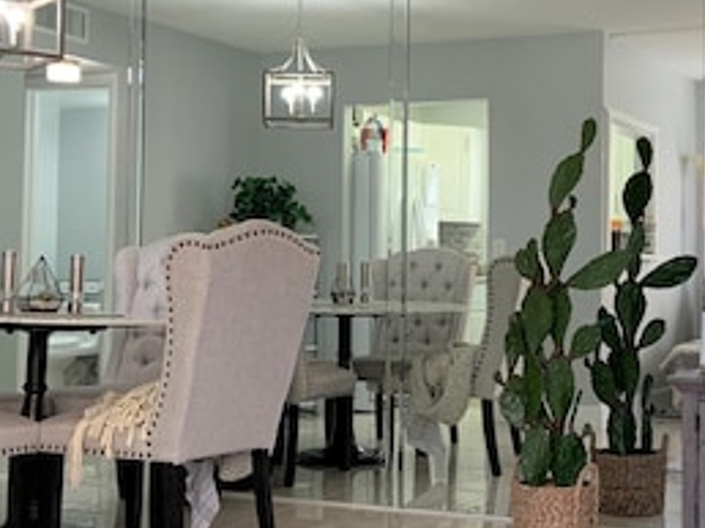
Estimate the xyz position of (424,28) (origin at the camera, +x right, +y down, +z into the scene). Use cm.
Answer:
(30, -96, 497)

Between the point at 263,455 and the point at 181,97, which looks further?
the point at 181,97

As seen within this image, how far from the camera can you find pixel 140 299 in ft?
16.8

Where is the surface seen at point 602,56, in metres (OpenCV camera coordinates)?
(0.97, -0.80, 4.69)

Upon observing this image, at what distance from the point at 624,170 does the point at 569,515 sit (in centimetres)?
134

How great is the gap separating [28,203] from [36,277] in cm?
137

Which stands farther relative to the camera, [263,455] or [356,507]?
[356,507]

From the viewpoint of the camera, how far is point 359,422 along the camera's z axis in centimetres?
509

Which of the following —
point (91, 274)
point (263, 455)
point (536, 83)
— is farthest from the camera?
point (91, 274)

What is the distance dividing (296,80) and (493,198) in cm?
98

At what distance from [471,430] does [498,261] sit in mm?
698

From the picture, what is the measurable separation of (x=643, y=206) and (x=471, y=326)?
0.85m

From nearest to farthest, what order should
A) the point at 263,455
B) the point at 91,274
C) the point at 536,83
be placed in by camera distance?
the point at 263,455
the point at 536,83
the point at 91,274

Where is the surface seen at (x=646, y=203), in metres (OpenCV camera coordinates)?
(1.09, -0.22, 4.50)

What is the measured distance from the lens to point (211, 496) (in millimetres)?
3958

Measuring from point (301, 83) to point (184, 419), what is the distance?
1.93m

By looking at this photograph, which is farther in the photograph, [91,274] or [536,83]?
[91,274]

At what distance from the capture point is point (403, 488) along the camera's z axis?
4988mm

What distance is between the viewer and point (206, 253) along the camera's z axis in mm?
3564

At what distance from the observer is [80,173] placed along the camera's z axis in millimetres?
5705

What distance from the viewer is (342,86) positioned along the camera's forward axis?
5.06m

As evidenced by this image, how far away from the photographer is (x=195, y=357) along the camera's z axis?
3.63 m

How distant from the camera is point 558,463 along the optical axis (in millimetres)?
4052
